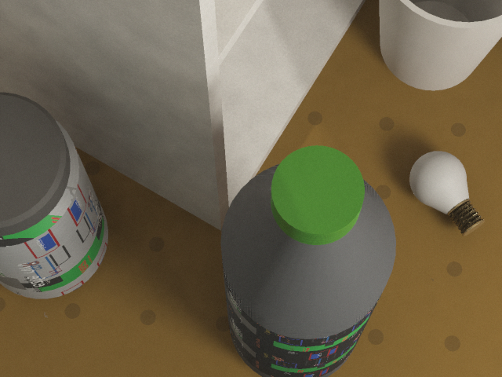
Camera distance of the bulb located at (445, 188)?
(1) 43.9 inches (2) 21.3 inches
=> 2
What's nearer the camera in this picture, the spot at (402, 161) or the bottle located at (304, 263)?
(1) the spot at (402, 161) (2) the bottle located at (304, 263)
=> 2
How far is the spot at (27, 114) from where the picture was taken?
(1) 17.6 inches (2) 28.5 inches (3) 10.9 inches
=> 1
